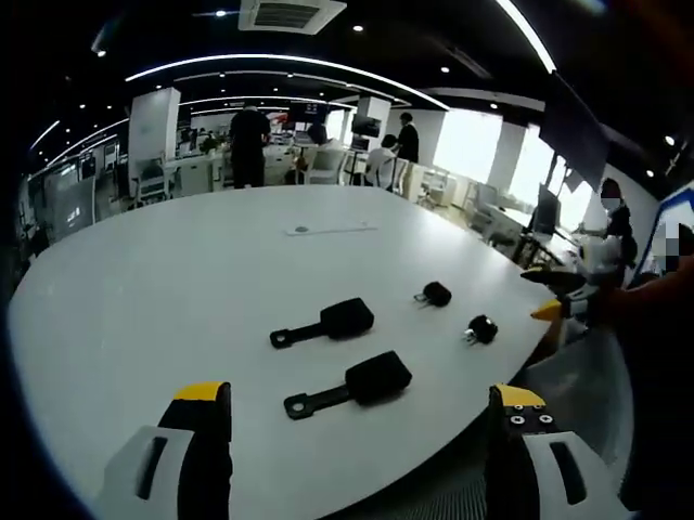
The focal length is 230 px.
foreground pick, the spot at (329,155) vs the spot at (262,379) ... the spot at (262,379)
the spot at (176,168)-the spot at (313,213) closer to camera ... the spot at (313,213)
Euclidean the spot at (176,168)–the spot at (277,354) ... 305.2cm
